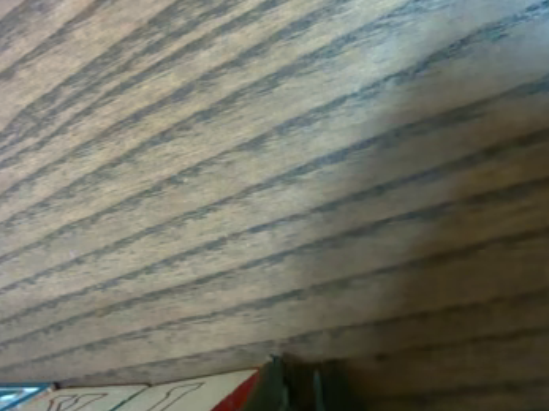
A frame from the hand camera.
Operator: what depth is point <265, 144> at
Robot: 97 millimeters
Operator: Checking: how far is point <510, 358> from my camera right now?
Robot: 81 millimeters
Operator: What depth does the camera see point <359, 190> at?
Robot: 90 millimeters
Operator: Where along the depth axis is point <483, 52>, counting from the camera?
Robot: 77 millimeters
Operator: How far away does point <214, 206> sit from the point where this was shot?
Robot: 105 millimeters
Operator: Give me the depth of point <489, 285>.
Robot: 81 millimeters
